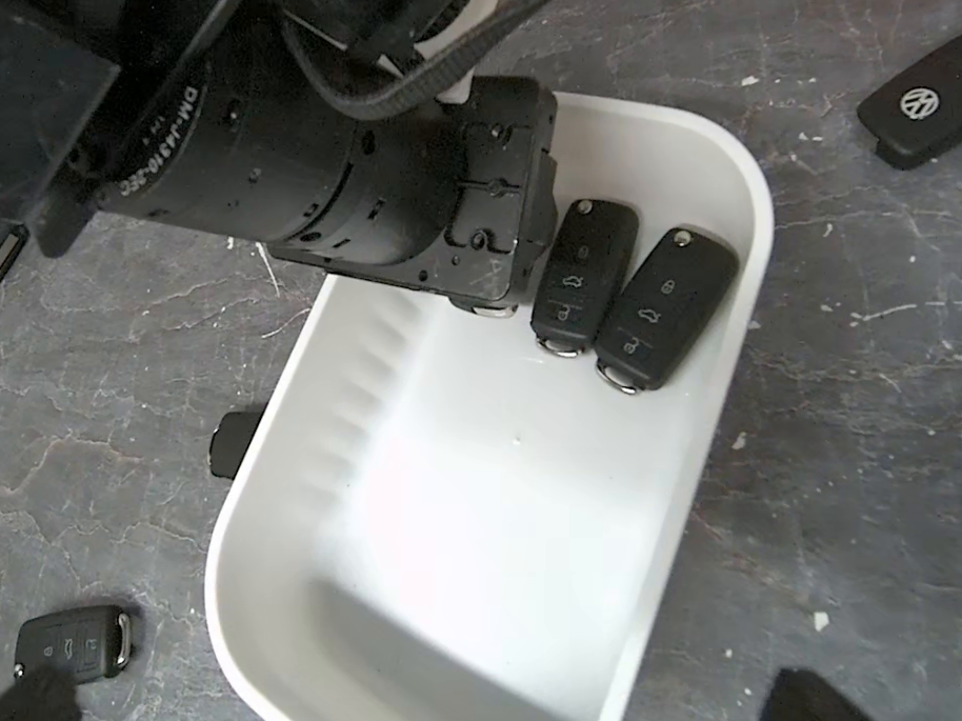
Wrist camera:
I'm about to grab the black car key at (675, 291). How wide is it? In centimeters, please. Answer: About 3.3 cm
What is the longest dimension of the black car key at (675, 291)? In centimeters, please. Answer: About 6.9 cm
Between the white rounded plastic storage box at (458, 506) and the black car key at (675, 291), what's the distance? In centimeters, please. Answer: About 12.6 cm
